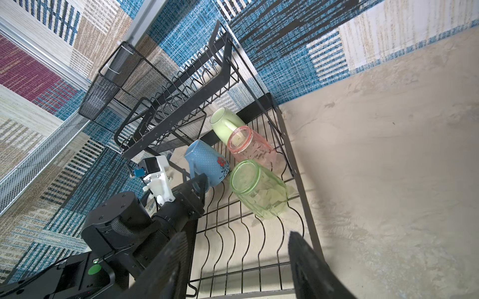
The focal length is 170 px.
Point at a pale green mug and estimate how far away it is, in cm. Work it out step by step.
Location: (225, 121)
Edge pixels: (215, 133), (235, 113)
Size in the image = sqrt((235 - 215)**2 + (133 - 113)**2) = 28 px
Actual size ~ 7.1 cm
Depth = focal length * actual size / size in the image = 170 * 7.1 / 28 = 43.1 cm
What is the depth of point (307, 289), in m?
0.076
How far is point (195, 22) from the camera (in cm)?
43.5
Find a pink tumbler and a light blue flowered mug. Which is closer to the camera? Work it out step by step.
Pink tumbler: pixel (248, 145), depth ~ 34.3 cm
Light blue flowered mug: pixel (207, 162), depth ~ 41.5 cm
Depths: 34.3 < 41.5
Answer: pink tumbler
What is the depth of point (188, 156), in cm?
41.5
